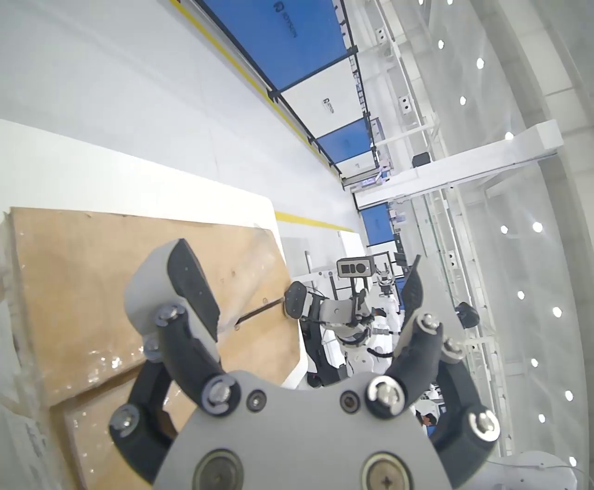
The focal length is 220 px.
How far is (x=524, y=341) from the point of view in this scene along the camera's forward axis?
5079 millimetres

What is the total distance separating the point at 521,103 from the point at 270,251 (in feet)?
20.357

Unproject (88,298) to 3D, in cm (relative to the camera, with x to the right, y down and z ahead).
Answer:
(-15.0, 3.7, 14.7)

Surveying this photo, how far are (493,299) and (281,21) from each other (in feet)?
23.670

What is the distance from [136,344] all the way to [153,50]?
72.67 inches

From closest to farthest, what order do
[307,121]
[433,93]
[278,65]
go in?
1. [278,65]
2. [307,121]
3. [433,93]

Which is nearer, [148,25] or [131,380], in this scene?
[131,380]

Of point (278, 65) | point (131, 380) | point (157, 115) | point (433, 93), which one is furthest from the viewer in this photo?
point (433, 93)

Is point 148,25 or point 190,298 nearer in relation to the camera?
point 190,298

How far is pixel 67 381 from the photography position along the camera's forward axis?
12.5 cm

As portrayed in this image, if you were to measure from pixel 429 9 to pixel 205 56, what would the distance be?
6216 mm

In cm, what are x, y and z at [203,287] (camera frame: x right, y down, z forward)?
(-4.5, 1.9, 9.9)

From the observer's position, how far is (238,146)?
1.909m

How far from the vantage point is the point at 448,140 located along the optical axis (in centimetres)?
532.7

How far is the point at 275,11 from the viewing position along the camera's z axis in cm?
180.8

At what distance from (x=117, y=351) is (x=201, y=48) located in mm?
2373

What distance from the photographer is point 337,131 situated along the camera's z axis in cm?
382.8

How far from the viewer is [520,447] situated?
4563 mm

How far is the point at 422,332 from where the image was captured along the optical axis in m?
0.076

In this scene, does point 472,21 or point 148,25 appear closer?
point 148,25

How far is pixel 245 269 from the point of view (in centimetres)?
30.5

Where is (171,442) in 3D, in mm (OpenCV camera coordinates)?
(-40, 60, 63)

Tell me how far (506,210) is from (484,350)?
12.032ft
